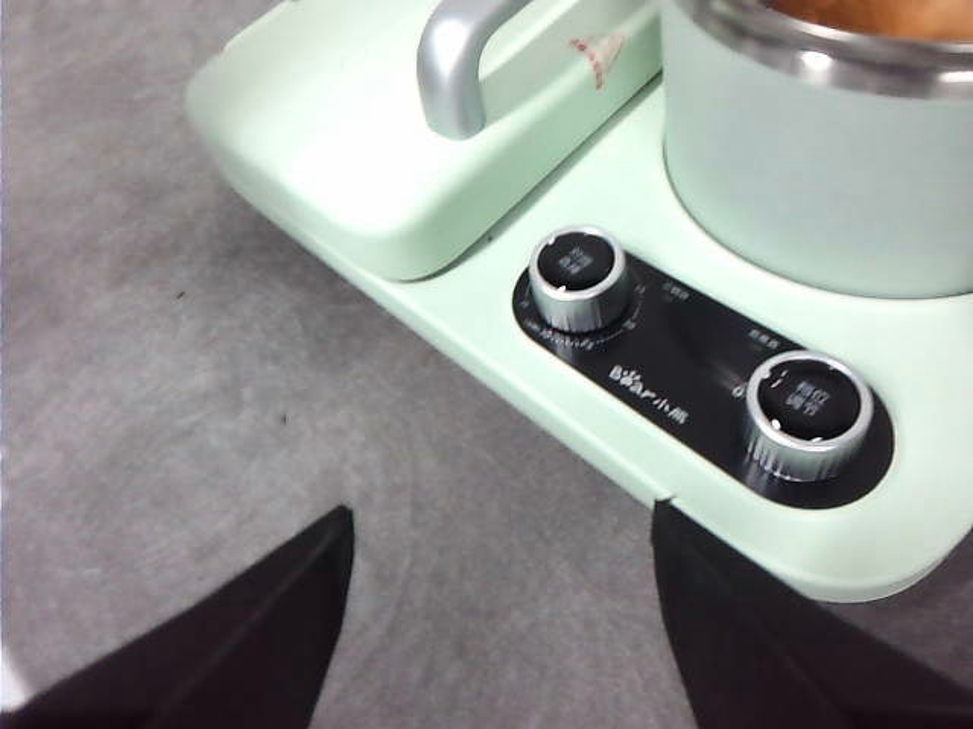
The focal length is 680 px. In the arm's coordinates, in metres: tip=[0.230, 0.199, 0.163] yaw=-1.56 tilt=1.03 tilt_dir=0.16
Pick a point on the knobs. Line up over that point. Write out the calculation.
Knobs: pixel (578, 277)
Where the gripper would land: (597, 687)
Offset right in the picture ≈ 0.013 m (as if seen from straight overhead; perspective puts the point's pixel left of the landing spot)
Offset up in the picture ≈ 0.109 m
Picture right, in the arm's axes = (cos(yaw), sin(yaw)) = (cos(-1.56), sin(-1.56)) = (0.011, -1.000)
Picture up, in the arm's axes = (-sin(yaw), cos(yaw)) = (1.000, 0.011)
Move = offset right · picture right + offset up · picture up = 0.013 · (0.011, -1.000) + 0.109 · (1.000, 0.011) = (0.109, -0.012) m
Goal = tip + move = (0.230, 0.199) + (0.109, -0.012) = (0.339, 0.187) m
Length of the move = √(0.109² + (-0.012)²) = 0.110 m
Lined up before the move (within 0.02 m)? 0.110 ≥ 0.02, so no
